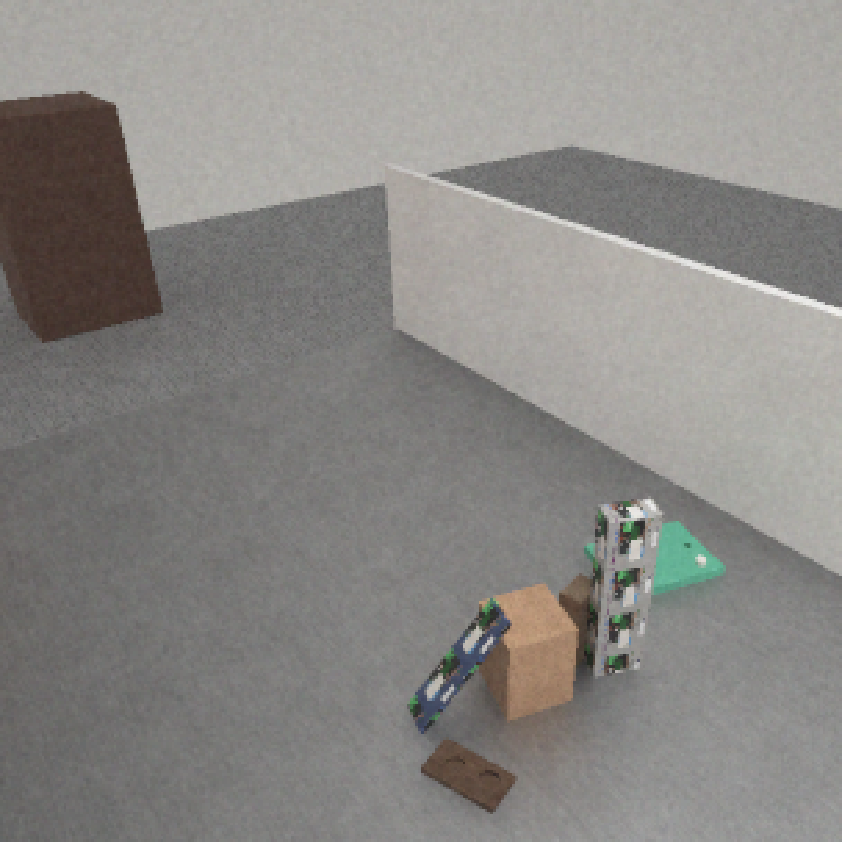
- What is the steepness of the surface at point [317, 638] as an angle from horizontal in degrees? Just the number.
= 0
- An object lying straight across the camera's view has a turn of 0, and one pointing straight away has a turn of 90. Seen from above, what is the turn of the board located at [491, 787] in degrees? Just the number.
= 37
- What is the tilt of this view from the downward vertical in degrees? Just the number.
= 60
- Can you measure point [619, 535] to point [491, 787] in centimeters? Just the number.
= 27.0
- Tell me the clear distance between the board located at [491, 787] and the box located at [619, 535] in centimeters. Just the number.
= 16.0
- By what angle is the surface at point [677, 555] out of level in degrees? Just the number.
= 1
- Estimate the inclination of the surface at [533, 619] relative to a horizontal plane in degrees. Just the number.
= 0
